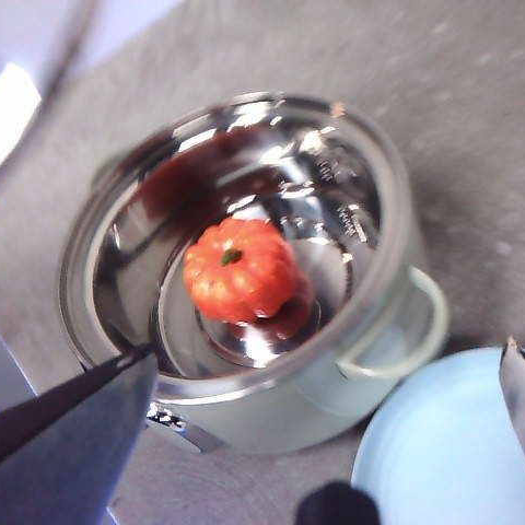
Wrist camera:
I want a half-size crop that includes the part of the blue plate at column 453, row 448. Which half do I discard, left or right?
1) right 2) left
2
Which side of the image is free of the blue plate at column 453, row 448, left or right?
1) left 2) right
1
